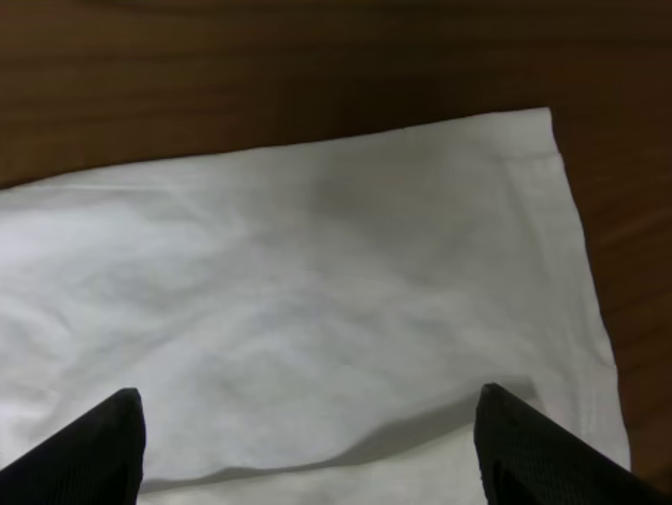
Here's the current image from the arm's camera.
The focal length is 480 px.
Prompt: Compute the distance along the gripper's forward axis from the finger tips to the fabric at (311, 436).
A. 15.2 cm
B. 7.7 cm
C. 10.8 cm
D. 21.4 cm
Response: B

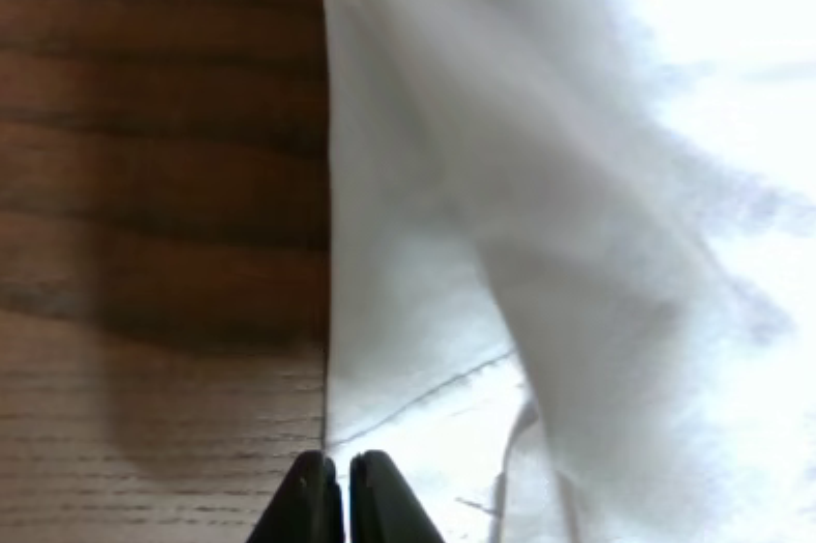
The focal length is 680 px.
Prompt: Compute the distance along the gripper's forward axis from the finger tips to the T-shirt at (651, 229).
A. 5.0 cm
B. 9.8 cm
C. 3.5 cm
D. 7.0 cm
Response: C

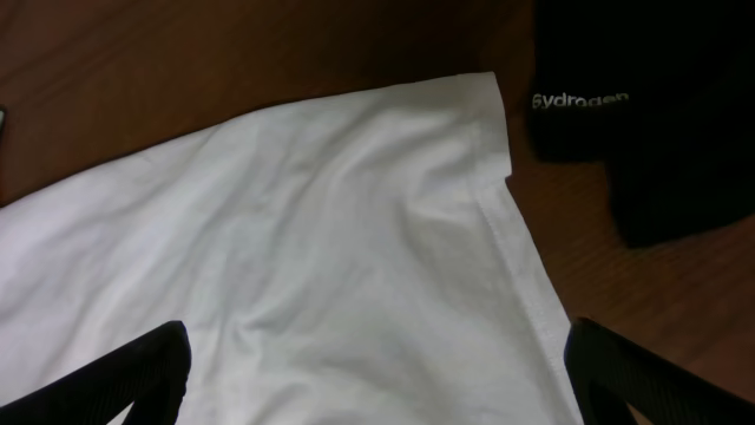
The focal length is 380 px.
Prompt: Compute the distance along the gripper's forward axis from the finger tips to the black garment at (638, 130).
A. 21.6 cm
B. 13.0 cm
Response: B

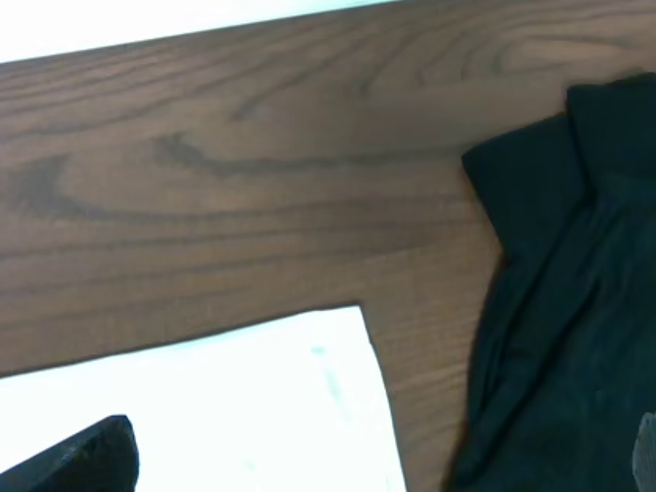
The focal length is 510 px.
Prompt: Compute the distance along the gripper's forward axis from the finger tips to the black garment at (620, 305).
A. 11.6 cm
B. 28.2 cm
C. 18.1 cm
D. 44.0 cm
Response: C

